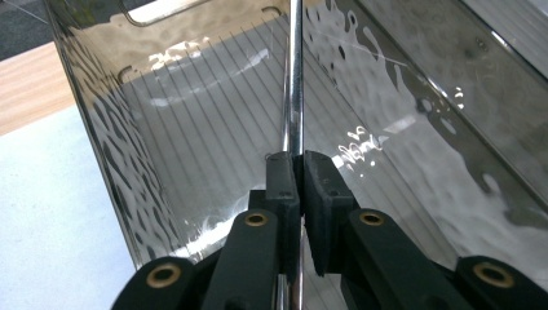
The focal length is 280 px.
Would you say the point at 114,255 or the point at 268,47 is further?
the point at 268,47

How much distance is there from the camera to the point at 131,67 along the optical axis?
229 mm

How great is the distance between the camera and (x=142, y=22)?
0.21 metres

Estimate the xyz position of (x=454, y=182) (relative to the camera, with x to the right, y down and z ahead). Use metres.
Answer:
(0.097, 0.015, 0.150)

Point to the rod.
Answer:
[296,91]

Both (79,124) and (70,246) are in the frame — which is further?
(79,124)

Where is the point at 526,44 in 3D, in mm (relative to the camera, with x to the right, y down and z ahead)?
(210, -92, 231)

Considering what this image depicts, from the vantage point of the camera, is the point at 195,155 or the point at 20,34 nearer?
the point at 195,155

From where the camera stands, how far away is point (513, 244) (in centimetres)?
13.2

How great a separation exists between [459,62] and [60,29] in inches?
9.06

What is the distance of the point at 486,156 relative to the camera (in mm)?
124

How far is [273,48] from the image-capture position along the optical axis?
23.3 cm

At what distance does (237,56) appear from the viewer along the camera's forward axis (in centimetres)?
23.1

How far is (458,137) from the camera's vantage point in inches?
5.27

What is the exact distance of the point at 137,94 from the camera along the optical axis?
0.720 feet

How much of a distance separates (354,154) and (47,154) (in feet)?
0.73

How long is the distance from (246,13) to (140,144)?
5.57 inches

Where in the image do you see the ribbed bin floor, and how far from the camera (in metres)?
[193, 129], 0.207 metres

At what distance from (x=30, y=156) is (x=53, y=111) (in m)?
0.06
